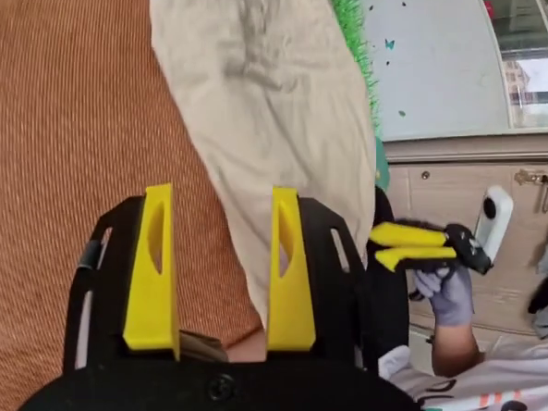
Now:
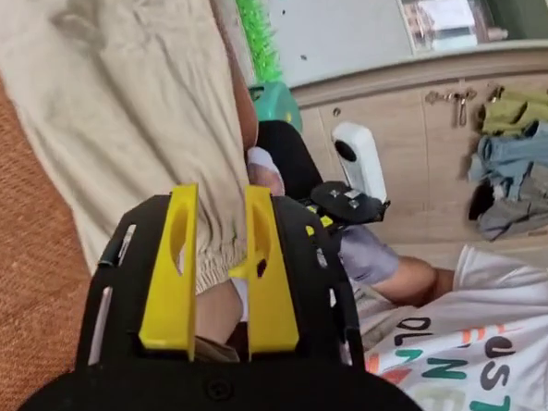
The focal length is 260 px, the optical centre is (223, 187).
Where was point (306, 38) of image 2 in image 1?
[406, 93]
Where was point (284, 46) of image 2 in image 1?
[384, 98]
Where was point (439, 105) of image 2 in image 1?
[526, 186]
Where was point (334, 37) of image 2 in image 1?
[434, 97]
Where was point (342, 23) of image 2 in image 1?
[444, 84]
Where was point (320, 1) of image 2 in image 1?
[424, 57]
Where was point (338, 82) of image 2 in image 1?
[432, 145]
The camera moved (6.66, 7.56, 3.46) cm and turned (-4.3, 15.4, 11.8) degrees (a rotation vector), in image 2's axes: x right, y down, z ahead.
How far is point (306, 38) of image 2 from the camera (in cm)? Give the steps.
Match in image 1: (406, 93)
Lens distortion: too large to triangulate
Depth ≈ 130.1 cm
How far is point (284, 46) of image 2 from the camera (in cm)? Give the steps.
Match in image 1: (384, 98)
Lens distortion: too large to triangulate
Depth ≈ 138.9 cm
